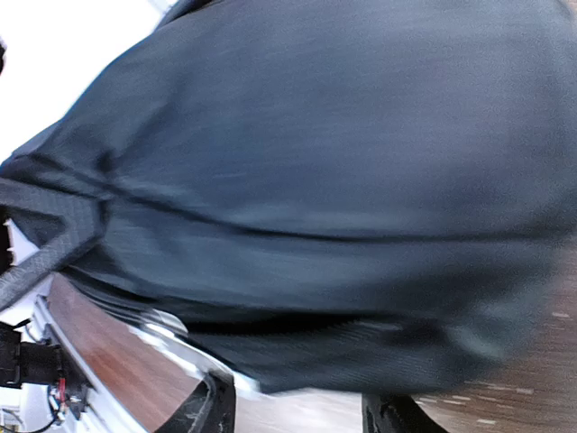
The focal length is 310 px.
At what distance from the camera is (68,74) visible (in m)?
0.46

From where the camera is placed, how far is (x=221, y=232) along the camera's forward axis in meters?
0.10

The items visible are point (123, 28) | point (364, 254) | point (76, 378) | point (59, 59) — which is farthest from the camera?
point (123, 28)

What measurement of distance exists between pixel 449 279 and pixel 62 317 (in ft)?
1.76

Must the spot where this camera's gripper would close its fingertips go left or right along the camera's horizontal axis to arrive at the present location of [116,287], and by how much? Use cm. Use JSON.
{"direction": "left", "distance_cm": 7.3}

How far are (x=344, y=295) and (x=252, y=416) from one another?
172 millimetres

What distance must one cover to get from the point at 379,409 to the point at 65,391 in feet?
1.49

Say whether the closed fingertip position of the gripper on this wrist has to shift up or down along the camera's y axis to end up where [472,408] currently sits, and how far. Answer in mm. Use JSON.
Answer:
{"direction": "down", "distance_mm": 61}

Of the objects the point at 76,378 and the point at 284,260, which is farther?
the point at 76,378

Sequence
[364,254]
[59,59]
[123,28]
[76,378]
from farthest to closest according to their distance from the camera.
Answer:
1. [123,28]
2. [59,59]
3. [76,378]
4. [364,254]

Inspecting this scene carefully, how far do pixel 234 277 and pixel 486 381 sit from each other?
16.1 centimetres

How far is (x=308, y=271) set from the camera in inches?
3.62

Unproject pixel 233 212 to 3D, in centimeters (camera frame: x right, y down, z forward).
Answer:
(-1.9, -0.1, 10.0)

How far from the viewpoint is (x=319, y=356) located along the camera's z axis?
9.4cm

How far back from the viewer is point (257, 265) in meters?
0.10

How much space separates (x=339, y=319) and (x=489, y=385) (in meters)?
0.13

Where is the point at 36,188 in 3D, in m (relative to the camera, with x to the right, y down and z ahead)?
(-0.105, -0.011, 0.094)

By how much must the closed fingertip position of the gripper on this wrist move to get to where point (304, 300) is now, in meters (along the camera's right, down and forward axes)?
(0.002, -0.028, 0.000)

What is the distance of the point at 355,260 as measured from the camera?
0.09m

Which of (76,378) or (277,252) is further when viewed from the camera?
(76,378)

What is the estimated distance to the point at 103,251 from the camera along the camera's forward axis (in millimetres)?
108

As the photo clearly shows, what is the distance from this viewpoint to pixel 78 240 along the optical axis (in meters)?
0.10

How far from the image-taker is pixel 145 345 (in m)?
0.27

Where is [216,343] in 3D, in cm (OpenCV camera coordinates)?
(-2.8, 4.7, 10.2)

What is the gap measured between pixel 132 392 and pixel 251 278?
280 millimetres

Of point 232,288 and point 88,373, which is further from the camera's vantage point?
point 88,373

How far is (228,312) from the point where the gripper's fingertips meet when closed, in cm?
3.3
